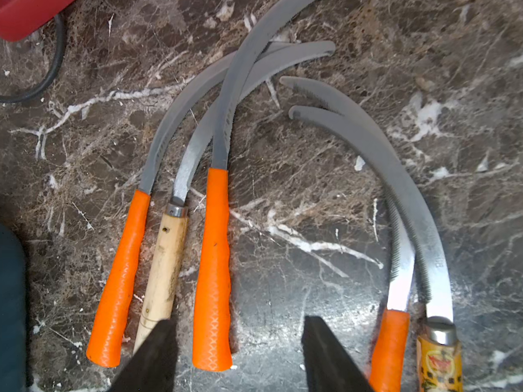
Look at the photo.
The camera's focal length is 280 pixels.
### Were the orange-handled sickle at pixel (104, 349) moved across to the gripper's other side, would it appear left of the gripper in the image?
no

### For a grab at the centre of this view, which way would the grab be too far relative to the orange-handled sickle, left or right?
right

